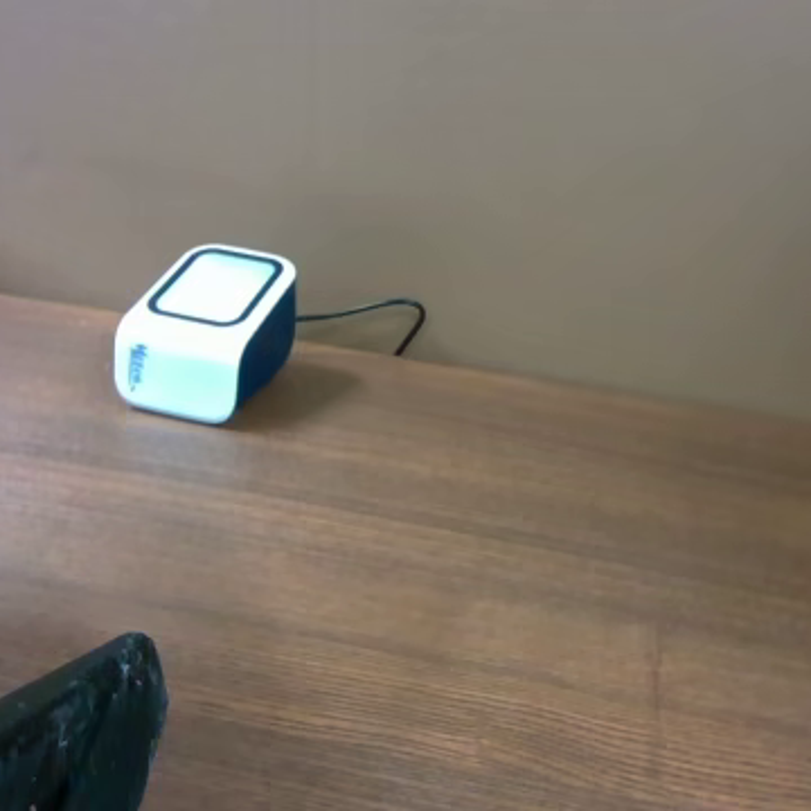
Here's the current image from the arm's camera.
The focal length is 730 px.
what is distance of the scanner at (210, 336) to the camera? 476 millimeters.
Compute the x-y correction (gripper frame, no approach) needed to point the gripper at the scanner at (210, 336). Left: 202 millimeters / down: 87 millimeters.
